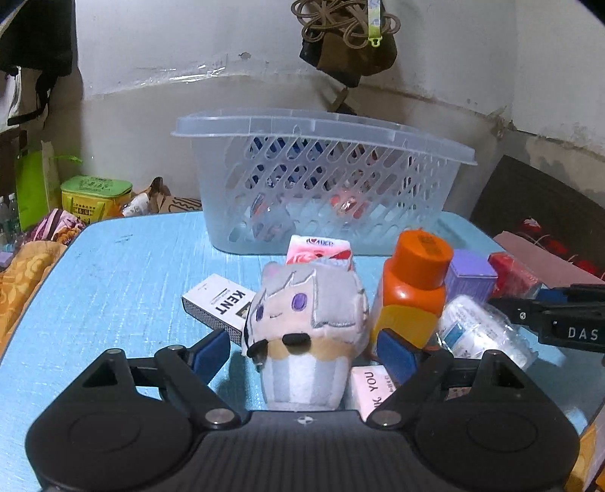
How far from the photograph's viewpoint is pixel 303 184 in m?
0.22

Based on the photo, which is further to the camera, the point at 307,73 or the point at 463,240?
the point at 307,73

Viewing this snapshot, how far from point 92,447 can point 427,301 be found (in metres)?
0.15

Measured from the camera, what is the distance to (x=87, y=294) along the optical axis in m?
0.19

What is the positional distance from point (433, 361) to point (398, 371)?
0.085 ft

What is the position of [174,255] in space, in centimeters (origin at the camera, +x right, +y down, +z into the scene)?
(-12.4, -1.2, 25.3)

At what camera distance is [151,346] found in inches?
6.42

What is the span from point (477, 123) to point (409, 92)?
14.47 inches

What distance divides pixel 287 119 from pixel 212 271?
0.461 ft

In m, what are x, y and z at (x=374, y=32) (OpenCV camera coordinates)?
(0.175, -0.573, 0.488)

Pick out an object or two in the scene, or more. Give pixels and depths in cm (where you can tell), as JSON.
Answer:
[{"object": "pink carton", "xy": [321, 252]}, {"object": "orange-capped bottle", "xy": [412, 299], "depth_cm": 14.1}, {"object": "cupcake-shaped plush toy", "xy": [308, 333], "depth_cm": 11.5}, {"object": "pale blue lattice basket", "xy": [321, 182], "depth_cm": 22.3}, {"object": "white KENT box", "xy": [219, 303], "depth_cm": 18.2}]

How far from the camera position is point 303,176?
21.8 cm

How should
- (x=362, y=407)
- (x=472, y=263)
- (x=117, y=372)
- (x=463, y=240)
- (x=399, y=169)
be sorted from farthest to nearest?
(x=463, y=240)
(x=399, y=169)
(x=472, y=263)
(x=362, y=407)
(x=117, y=372)

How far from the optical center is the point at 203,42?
2.154 ft

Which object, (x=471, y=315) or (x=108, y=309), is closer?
(x=471, y=315)

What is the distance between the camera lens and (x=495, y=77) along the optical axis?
0.80 m

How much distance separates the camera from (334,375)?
114 mm

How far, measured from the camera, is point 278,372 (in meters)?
0.11
